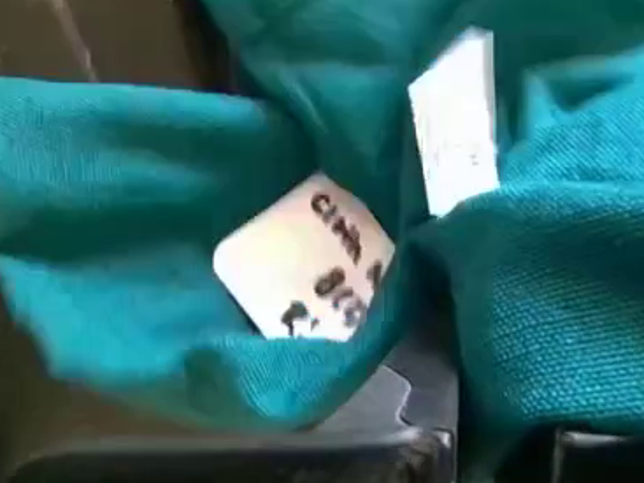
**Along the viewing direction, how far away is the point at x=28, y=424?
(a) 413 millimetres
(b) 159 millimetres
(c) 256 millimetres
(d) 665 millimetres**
(c) 256 millimetres

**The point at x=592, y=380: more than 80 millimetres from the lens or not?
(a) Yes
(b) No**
(b) No

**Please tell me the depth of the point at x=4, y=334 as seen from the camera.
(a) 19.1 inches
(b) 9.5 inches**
(b) 9.5 inches

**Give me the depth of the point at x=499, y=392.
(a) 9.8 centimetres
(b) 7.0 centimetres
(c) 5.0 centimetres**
(b) 7.0 centimetres

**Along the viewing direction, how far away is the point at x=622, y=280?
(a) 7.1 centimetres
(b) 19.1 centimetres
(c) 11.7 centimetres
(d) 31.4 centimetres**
(a) 7.1 centimetres

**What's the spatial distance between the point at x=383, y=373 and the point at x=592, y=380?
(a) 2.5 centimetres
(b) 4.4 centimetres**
(a) 2.5 centimetres

